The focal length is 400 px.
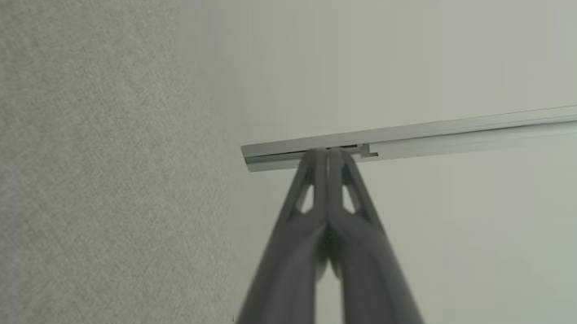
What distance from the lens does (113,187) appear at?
0.231 metres

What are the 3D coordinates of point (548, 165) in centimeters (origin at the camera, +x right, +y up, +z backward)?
(48.4, -0.9, -69.0)

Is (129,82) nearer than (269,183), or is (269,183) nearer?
(129,82)

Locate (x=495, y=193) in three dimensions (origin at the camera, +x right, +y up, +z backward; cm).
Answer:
(40.2, -6.3, -73.9)

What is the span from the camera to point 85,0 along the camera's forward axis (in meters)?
0.226

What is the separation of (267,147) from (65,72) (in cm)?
58.8

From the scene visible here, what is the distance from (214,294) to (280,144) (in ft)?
1.565

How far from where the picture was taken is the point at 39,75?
192mm

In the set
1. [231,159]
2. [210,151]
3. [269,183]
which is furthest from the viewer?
[269,183]

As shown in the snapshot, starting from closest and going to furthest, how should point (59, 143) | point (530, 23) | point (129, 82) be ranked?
point (59, 143) < point (129, 82) < point (530, 23)

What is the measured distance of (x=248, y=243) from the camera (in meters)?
0.409

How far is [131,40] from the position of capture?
0.262m

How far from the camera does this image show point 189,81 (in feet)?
1.095

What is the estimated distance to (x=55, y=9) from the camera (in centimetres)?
20.4

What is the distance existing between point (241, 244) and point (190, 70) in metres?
0.168

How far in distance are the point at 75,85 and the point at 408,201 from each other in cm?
68.5

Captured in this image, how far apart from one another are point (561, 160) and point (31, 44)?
793 mm

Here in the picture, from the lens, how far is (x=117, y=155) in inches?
9.36

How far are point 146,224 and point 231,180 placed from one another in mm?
141

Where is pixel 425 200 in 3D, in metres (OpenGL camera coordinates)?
(0.275, -0.078, -0.778)

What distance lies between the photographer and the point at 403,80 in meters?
0.668

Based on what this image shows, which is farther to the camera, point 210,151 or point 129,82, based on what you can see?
point 210,151
